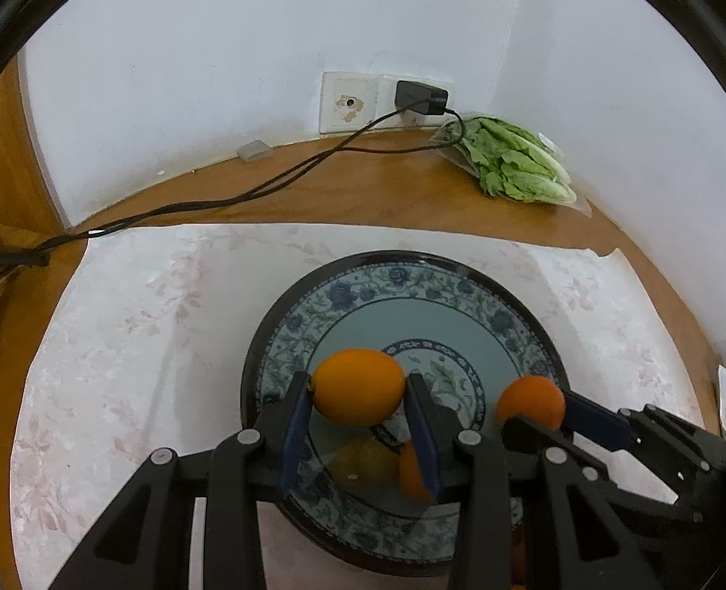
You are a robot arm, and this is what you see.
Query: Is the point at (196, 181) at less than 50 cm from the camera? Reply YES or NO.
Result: YES
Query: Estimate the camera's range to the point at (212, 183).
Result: 25.6 cm
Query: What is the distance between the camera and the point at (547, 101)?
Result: 40.2 cm
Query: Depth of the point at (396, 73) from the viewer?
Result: 33.8 cm
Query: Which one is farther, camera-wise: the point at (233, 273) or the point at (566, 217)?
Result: the point at (566, 217)
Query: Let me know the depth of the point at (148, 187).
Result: 24.5 cm
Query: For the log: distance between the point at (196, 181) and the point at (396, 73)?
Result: 30.9 cm
